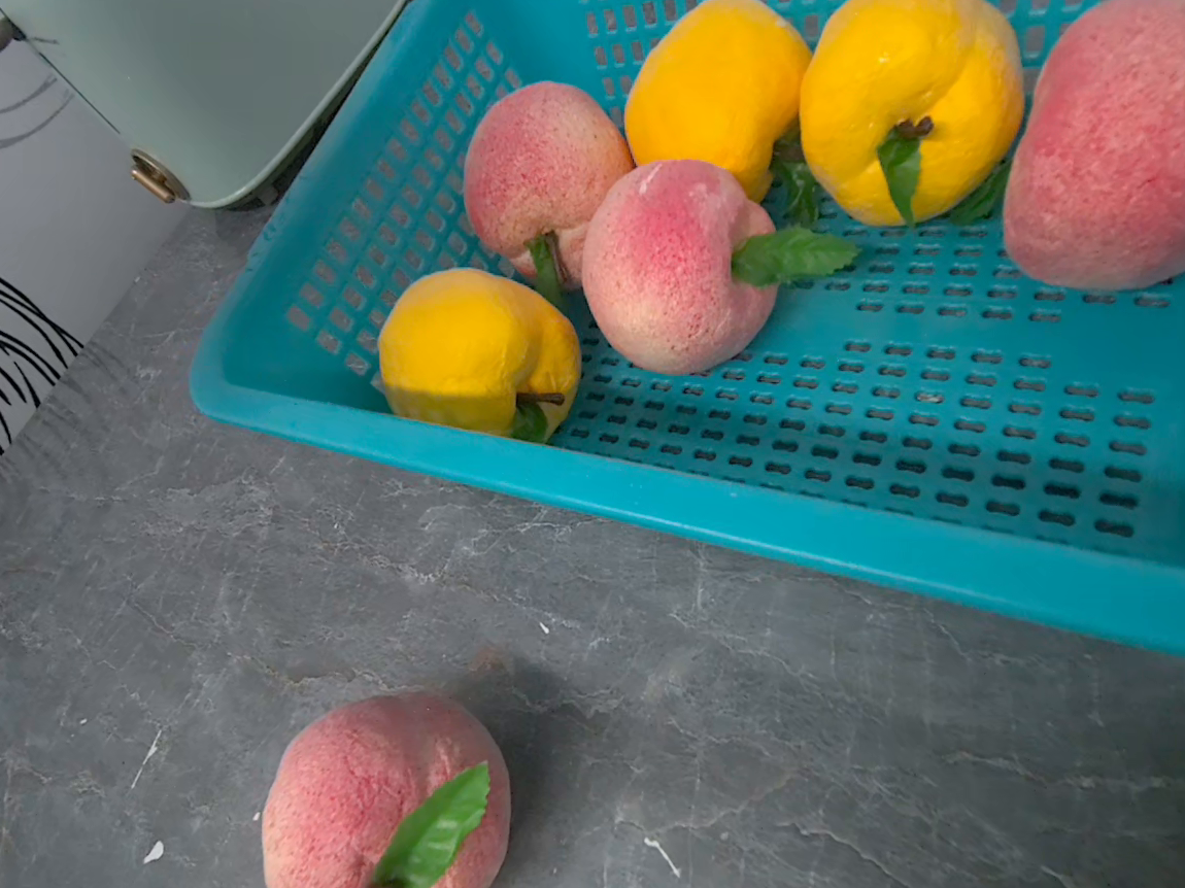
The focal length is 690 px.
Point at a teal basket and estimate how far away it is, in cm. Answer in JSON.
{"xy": [838, 542], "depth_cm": 13.3}
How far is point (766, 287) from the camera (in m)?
0.26
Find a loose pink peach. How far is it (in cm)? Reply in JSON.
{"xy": [384, 820], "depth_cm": 19.5}
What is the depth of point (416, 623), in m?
0.30
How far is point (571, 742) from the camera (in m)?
0.25
